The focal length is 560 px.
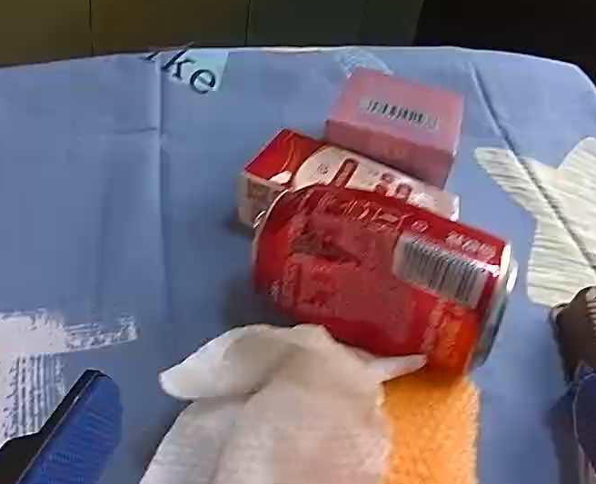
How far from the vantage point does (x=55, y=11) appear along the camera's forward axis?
1.300 m

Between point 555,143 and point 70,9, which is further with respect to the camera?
point 70,9

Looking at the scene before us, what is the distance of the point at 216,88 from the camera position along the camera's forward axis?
39.7 cm

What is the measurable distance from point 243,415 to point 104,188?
0.646 feet

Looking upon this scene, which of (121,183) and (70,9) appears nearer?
(121,183)

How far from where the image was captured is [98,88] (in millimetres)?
376

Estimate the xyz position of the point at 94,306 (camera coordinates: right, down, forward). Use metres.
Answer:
(-0.102, 0.033, 0.267)

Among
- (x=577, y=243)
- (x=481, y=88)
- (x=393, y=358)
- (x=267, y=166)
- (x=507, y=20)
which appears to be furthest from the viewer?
(x=507, y=20)

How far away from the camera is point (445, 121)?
0.329 m

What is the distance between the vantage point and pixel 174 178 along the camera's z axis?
341 mm

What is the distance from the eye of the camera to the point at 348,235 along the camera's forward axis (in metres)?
0.232

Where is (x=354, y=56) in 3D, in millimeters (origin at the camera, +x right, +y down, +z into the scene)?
(45, -151, 436)

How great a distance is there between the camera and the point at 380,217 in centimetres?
23.2

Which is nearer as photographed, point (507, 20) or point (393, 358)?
point (393, 358)

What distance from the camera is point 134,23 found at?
1.421 meters

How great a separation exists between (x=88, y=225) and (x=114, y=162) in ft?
0.187

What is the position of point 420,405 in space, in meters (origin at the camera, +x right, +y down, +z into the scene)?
(0.048, 0.066, 0.214)

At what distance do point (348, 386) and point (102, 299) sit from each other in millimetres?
149

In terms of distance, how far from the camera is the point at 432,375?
237 mm

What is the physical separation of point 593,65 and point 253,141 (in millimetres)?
919

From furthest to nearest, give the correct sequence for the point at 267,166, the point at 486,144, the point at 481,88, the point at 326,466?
the point at 481,88 → the point at 486,144 → the point at 267,166 → the point at 326,466

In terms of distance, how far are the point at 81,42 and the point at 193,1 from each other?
33.5 cm

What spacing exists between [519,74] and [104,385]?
47.9cm
